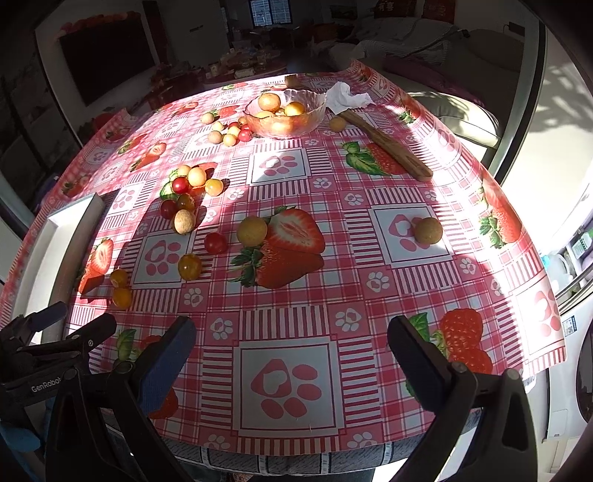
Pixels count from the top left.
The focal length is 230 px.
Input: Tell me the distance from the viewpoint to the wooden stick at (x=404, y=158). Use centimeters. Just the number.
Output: 24.0
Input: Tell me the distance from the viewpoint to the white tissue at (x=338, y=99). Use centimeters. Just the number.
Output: 32.6
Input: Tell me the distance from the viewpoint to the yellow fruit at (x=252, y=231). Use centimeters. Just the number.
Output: 18.9
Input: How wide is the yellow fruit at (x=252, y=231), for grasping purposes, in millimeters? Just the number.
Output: 26
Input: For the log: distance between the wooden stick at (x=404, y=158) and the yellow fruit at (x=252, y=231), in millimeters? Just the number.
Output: 206
